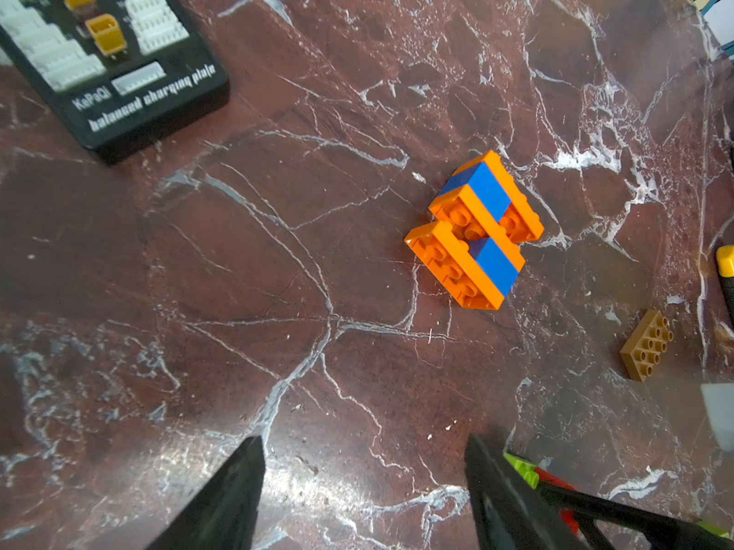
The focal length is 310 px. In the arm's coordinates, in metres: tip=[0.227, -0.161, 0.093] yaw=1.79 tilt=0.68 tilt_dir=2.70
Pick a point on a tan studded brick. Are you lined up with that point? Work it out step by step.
Tan studded brick: at (646, 344)
Where the gripper would land if lowered vertically: (297, 379)
Offset right in the image: about 0.319 m
Offset up in the image: about -0.003 m
Image right, in the arm's axes = (cos(yaw), sin(yaw)) = (cos(1.79), sin(1.79)) = (-0.217, 0.976)
Image up, in the arm's axes = (-sin(yaw), cos(yaw)) = (-0.976, -0.217)
Move = offset right * image right + offset up * image up = 0.319 * (-0.217, 0.976) + (-0.003) * (-0.976, -0.217) = (-0.066, 0.312) m
Goal = tip + move = (0.227, -0.161) + (-0.066, 0.312) = (0.161, 0.151) m
Length of the move = sqrt((-0.066)^2 + 0.312^2) = 0.319 m
Lined up (within 0.02 m)? 0.319 >= 0.02, so no
